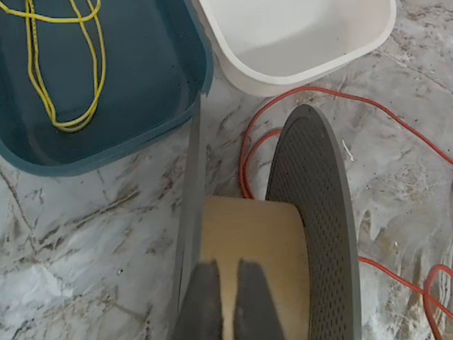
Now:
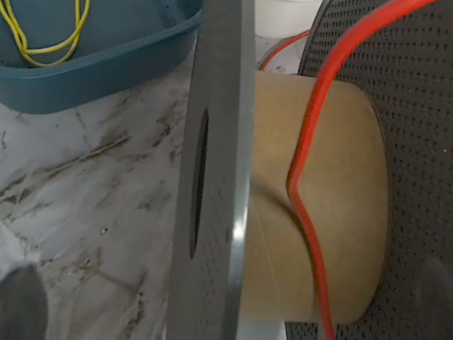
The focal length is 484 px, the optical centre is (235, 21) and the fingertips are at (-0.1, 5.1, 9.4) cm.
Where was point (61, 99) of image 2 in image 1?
[83, 171]
